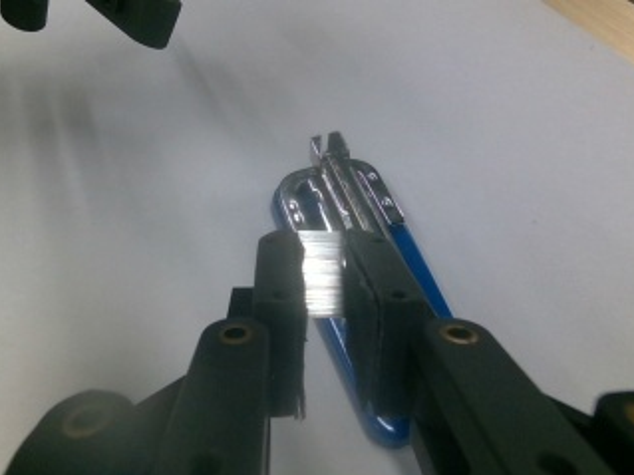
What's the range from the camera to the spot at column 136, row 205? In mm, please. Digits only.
229

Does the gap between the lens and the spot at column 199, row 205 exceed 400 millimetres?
No.

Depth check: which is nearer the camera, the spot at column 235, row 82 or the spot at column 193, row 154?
spot at column 193, row 154

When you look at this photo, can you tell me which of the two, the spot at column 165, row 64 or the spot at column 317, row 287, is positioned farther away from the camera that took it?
spot at column 165, row 64

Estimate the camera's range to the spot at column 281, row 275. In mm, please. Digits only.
83

